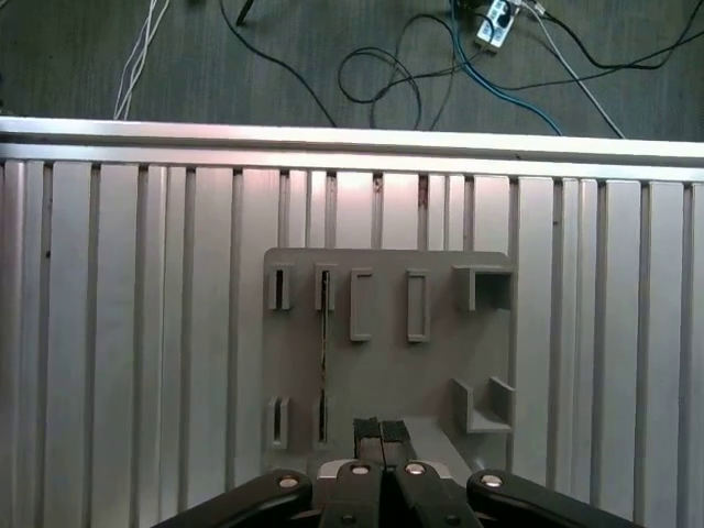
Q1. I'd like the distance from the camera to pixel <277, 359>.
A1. It's about 36.2 cm away.

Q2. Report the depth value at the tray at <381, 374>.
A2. It's 36.4 cm away.

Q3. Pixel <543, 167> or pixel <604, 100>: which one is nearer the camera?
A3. Pixel <543, 167> is closest.

